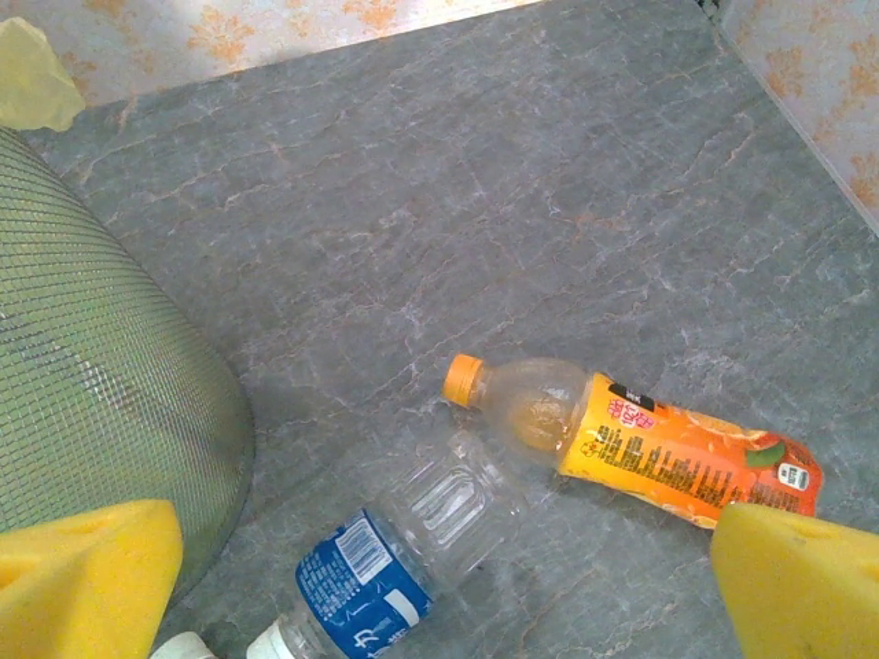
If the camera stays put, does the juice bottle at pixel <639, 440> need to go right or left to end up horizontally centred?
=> left
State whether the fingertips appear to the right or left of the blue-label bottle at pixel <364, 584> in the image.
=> right
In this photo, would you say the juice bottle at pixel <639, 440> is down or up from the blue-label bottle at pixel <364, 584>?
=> up
